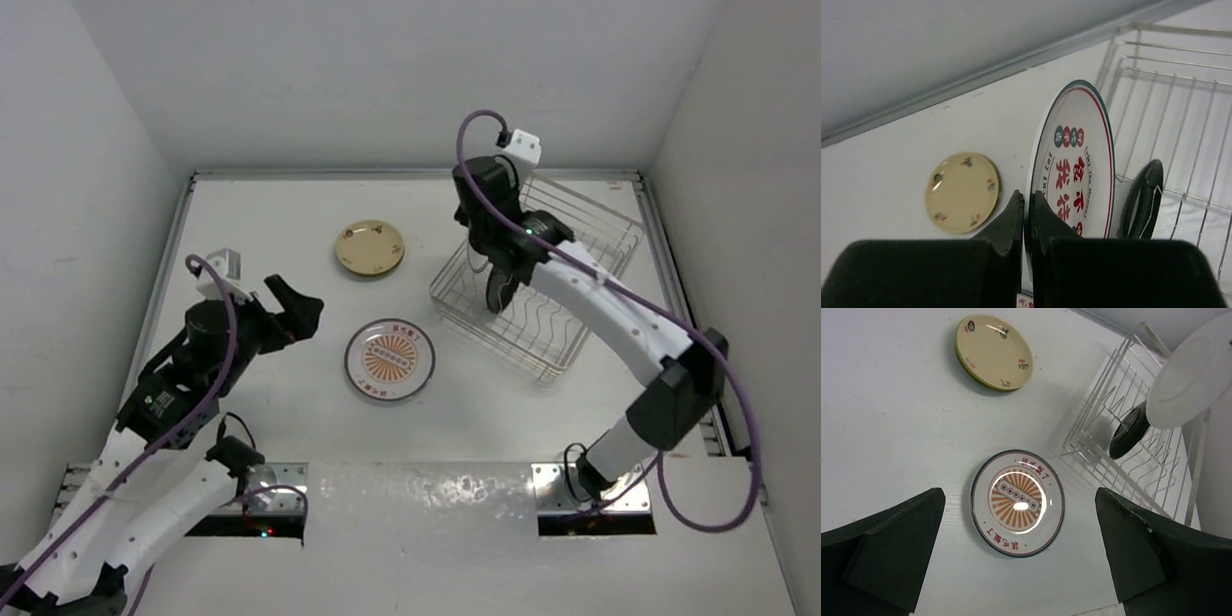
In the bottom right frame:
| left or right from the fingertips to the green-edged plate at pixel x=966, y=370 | left |
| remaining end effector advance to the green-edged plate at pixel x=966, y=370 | 12 in |
